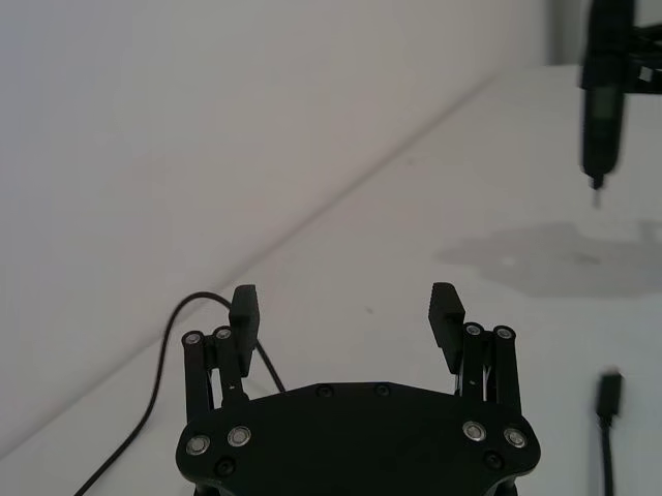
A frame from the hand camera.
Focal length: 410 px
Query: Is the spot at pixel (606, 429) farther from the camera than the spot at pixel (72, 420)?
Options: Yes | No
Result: No
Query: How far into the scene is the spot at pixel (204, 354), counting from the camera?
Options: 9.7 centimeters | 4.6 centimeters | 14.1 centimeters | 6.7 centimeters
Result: 14.1 centimeters
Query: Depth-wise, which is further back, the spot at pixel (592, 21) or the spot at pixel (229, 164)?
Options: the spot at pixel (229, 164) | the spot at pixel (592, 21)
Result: the spot at pixel (229, 164)
